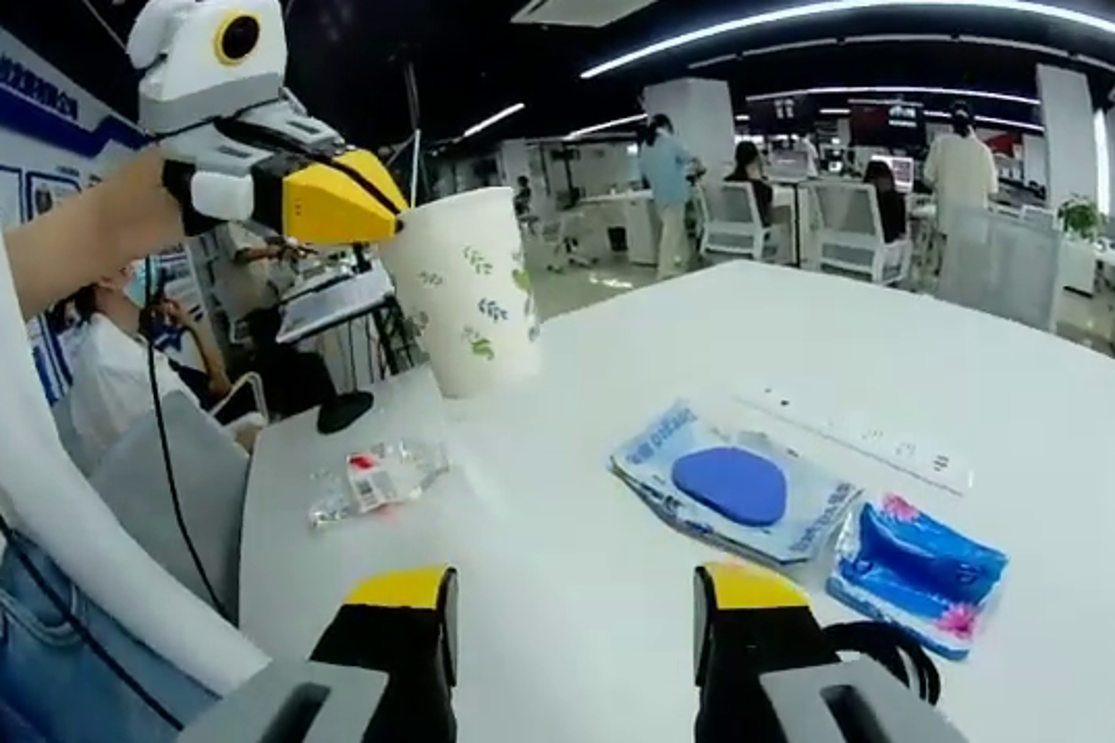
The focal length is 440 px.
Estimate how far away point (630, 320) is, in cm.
78.1
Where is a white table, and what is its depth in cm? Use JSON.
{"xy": [565, 571], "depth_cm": 30.4}
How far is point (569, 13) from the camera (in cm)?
261.8
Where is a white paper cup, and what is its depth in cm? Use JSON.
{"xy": [468, 293], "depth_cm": 16.6}
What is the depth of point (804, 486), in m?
0.318
